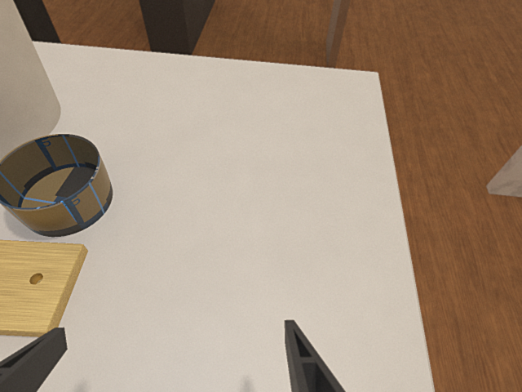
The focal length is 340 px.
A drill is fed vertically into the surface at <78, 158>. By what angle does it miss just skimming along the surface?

5°

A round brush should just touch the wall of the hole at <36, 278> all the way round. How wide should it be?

0.7 cm

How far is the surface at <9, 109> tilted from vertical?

3°

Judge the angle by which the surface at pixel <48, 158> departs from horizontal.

86°

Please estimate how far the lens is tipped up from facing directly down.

38°

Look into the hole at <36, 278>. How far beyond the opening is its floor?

0.8 cm

